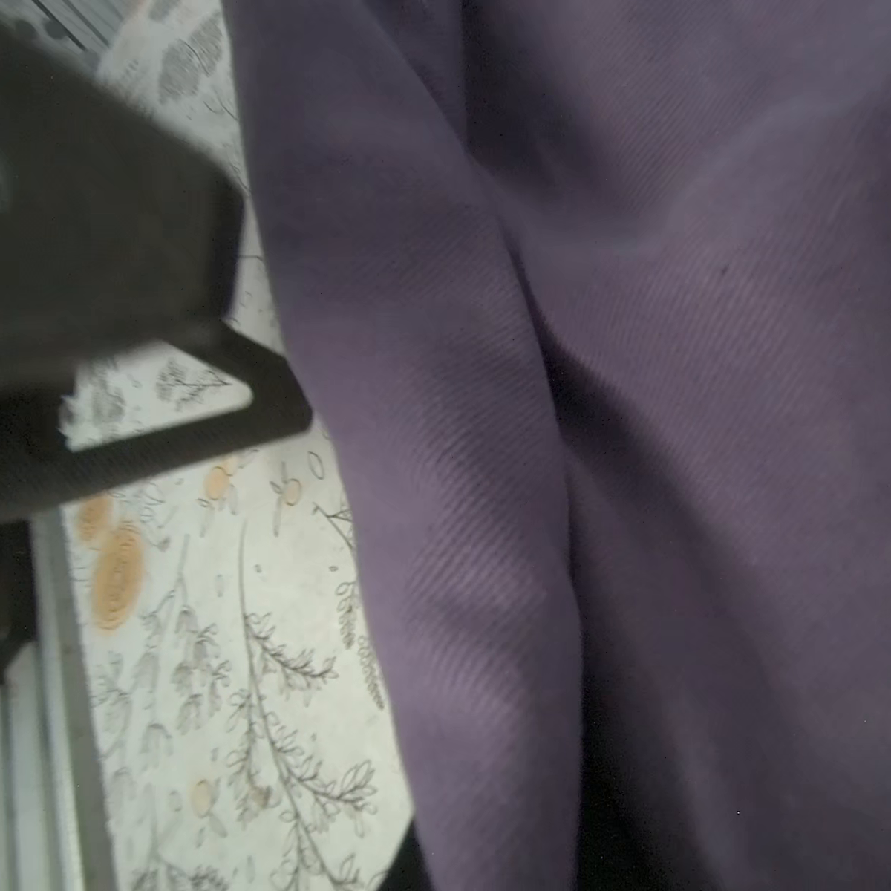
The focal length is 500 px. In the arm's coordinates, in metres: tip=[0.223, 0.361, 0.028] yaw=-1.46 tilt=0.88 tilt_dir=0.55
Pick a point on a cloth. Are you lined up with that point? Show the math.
Cloth: at (753, 304)
Going straight down, the gripper lands at: (515, 730)
Error right in the image ≈ 0.050 m
Error up in the image ≈ 0.061 m
Image right, in the arm's axes = (cos(yaw), sin(yaw)) = (cos(-1.46), sin(-1.46)) = (0.111, -0.994)
Image up, in the arm's axes = (-sin(yaw), cos(yaw)) = (0.994, 0.111)
Move = error right × image right + error up × image up = 0.050 × (0.111, -0.994) + 0.061 × (0.994, 0.111) = (0.066, -0.043) m
Goal = tip + move = (0.223, 0.361) + (0.066, -0.043) = (0.289, 0.318) m
Distance to move = √(0.066² + (-0.043)²) = 0.079 m
Lined up (within 0.02 m)? 0.079 ≥ 0.02, so no
